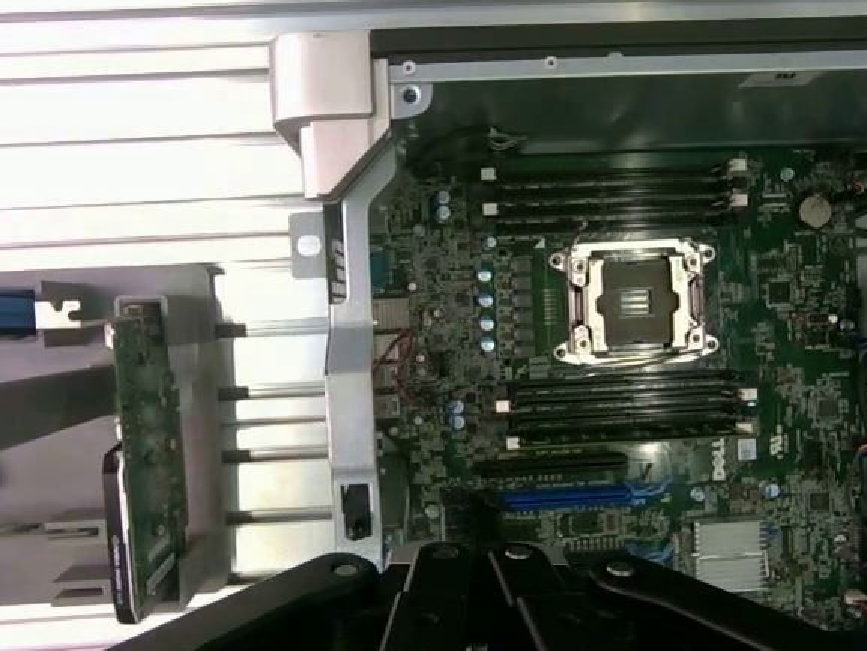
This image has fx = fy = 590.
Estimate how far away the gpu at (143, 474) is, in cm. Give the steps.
Actual size ~ 16.8 cm
Edge pixels: (132, 301), (153, 610)
Apparent size = sqrt((153 - 132)**2 + (610 - 301)**2) = 310 px
Depth = focal length * actual size / apparent size = 590 * 16.8 / 310 = 32.0 cm
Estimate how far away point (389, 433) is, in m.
0.346
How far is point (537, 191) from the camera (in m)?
0.351
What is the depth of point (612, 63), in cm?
20.7
